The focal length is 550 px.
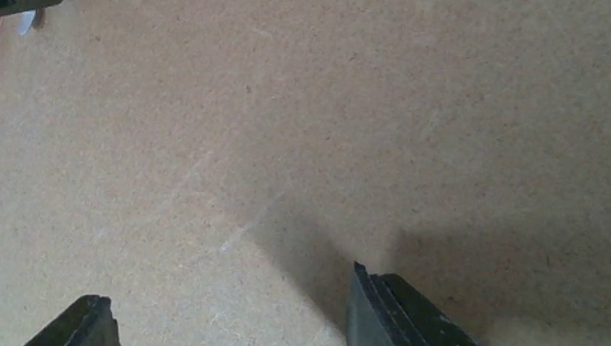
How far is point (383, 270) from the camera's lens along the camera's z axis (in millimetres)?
106

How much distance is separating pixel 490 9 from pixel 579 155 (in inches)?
1.10

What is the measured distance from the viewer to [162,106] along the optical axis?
133mm

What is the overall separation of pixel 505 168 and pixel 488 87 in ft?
0.046

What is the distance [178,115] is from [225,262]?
37mm

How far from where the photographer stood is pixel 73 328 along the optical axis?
7.3 centimetres

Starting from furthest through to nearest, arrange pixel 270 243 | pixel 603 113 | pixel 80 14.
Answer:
pixel 80 14 → pixel 270 243 → pixel 603 113

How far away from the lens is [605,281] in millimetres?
88

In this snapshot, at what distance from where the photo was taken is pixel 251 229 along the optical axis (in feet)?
0.398

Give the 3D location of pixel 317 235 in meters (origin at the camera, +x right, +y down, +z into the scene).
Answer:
(0.002, 0.013, 0.113)

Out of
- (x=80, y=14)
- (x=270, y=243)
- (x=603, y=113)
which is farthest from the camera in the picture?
(x=80, y=14)

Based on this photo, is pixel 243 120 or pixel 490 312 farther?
pixel 243 120

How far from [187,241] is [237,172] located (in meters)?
0.022

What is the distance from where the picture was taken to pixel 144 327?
138 mm

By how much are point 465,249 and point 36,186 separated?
125 mm

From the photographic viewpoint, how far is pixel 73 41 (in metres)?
0.150

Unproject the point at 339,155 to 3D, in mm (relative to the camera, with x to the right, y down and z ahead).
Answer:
(6, -4, 111)

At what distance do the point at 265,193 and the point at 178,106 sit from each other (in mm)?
32

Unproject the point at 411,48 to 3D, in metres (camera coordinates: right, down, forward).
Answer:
(0.019, -0.023, 0.103)

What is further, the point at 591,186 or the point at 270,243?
the point at 270,243

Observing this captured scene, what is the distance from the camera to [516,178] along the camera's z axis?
0.311ft

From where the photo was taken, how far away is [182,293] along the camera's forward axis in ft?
0.430

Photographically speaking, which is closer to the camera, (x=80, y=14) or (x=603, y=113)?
(x=603, y=113)
